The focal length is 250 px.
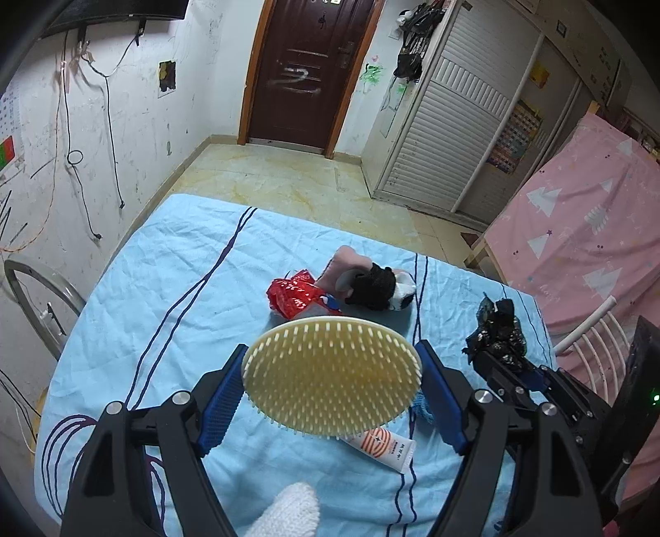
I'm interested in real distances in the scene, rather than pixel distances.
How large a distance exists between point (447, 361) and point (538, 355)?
7.24 inches

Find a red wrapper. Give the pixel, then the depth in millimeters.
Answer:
(291,295), 173 millimeters

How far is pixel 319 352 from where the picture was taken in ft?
0.32

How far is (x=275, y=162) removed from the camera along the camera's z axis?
1.90 meters

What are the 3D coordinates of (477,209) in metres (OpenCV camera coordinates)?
(1.351, -0.668, 2.009)

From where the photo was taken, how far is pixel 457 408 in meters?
0.07

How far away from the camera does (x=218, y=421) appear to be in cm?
7.3

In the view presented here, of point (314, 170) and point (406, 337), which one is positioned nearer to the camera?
point (406, 337)

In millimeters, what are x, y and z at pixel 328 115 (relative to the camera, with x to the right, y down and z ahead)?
(-29, -1463, 1897)

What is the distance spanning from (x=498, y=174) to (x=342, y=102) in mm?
1477

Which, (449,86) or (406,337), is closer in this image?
(406,337)

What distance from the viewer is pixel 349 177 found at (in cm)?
204.4

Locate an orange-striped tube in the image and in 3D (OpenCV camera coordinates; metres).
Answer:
[384,448], at (0.037, 0.116, 0.146)

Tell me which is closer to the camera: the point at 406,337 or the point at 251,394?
the point at 251,394

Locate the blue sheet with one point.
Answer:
[165, 289]

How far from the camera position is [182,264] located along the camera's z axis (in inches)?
8.10

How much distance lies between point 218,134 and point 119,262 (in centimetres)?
232.9

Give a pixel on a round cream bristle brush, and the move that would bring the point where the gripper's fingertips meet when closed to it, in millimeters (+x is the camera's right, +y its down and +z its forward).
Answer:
[330,374], offset (0, 3, -31)

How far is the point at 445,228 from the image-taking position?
6.368 feet

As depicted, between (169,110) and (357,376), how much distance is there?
5.693 ft

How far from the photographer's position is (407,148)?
1.55 m
